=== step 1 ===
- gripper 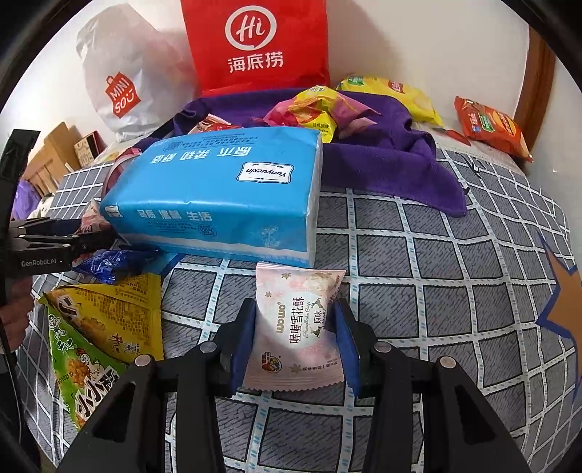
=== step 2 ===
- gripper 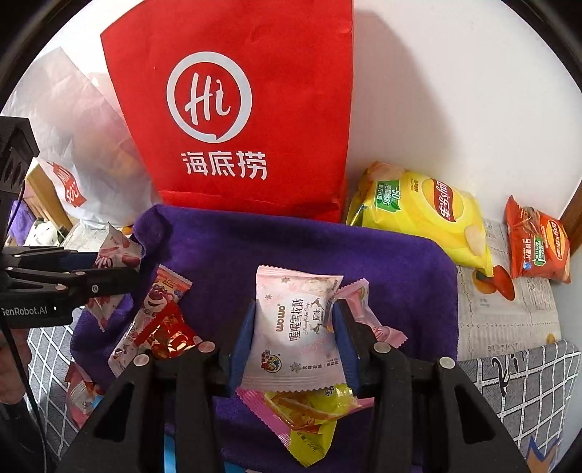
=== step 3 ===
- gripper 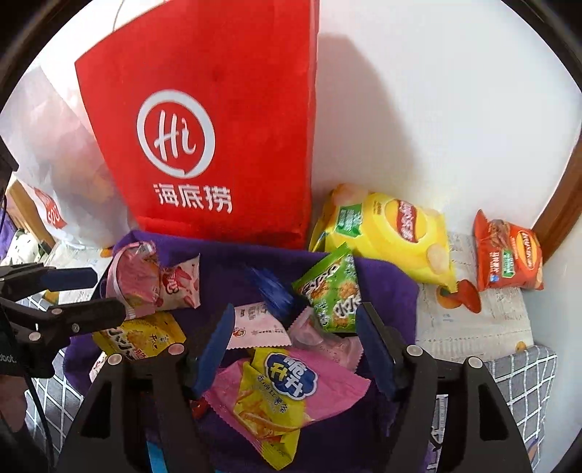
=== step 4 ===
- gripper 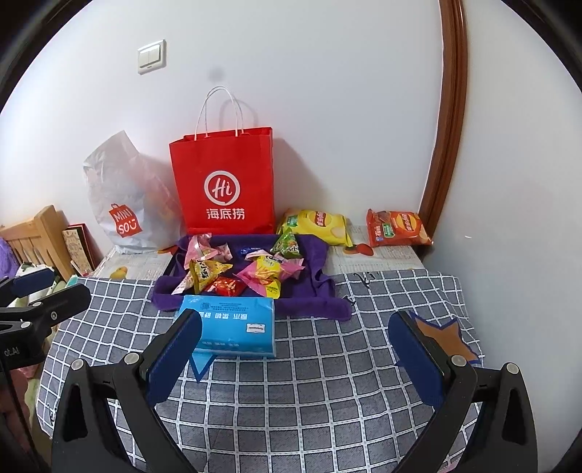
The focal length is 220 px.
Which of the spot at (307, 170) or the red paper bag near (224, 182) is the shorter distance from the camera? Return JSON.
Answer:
{"estimate": "red paper bag near (224, 182)"}
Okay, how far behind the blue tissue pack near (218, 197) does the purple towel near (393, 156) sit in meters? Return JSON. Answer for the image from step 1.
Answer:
{"estimate_m": 0.051}
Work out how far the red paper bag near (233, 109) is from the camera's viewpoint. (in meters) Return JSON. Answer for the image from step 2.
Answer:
{"estimate_m": 0.143}
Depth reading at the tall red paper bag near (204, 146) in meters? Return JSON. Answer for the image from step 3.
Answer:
{"estimate_m": 0.153}
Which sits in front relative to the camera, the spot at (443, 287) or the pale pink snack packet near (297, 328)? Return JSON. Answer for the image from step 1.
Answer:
{"estimate": "pale pink snack packet near (297, 328)"}
